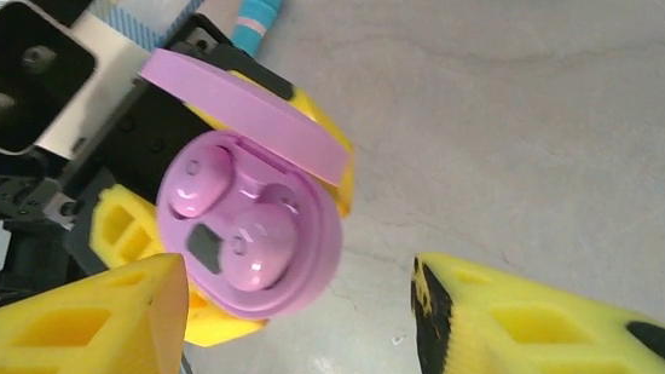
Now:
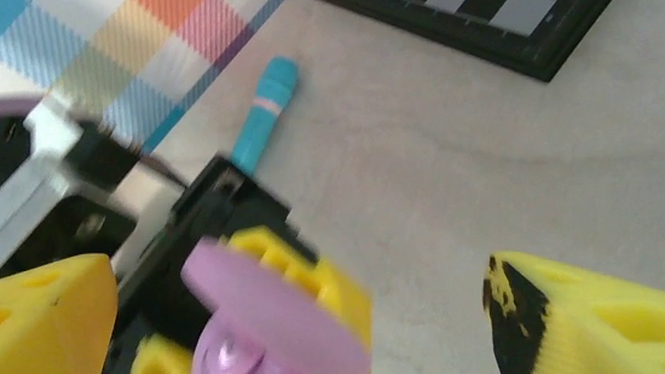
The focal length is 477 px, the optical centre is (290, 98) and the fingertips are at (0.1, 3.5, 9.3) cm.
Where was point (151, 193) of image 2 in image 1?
[116, 47]
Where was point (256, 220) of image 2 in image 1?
[230, 66]
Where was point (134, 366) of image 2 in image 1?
[96, 212]
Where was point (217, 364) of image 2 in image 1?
[180, 197]
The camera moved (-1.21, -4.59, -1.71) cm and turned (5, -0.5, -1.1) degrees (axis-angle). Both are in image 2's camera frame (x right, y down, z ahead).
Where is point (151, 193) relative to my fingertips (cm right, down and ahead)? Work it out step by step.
In image 1: (116, 47)
Lens distortion: small
Without the rotation = (116, 47) rotated by (-5, 0.5, 1.1) degrees = (122, 86)
Disparity in y = 86 - 193 = -107 px
Pixels from centre = 86 - 98 = -12 px
Depth = (focal length × move down - pixels from centre × move ahead) / disparity = (477 × (-4.59) - (-12) × (-1.71)) / (-107) = (-2189.43 - 20.52) / (-107) = -2209.95 / (-107) = 20.7 cm
Right of the camera = (x - centre x) × depth / focal length = (151 - 290) × 20.7 / 477 = -6.0 cm
Down from the camera = (y - centre y) × depth / focal length = (193 - 98) × 20.7 / 477 = 4.1 cm
Offset = (right, down, depth) - fingertips = (-6.0, 4.1, 20.7) - (0.1, 3.5, 9.3) = (-6.1, 0.6, 11.4) cm
Between the fingers? no
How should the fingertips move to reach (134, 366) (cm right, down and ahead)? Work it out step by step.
In image 1: (96, 212)
Lens distortion: small
Without the rotation = (96, 212) rotated by (-5, 0.5, 1.1) degrees = (93, 253)
Disparity in y = 253 - 366 = -113 px
Pixels from centre = 253 - 98 = 155 px
Depth = (focal length × move down - pixels from centre × move ahead) / disparity = (477 × (-4.59) - 155 × (-1.71)) / (-113) = (-2189.43 - (-265.05)) / (-113) = -1924.38 / (-113) = 17.0 cm
Right of the camera = (x - centre x) × depth / focal length = (134 - 290) × 17.0 / 477 = -5.6 cm
Down from the camera = (y - centre y) × depth / focal length = (366 - 98) × 17.0 / 477 = 9.6 cm
Offset = (right, down, depth) - fingertips = (-5.6, 9.6, 17.0) - (0.1, 3.5, 9.3) = (-5.7, 6.1, 7.7) cm
Between the fingers? no
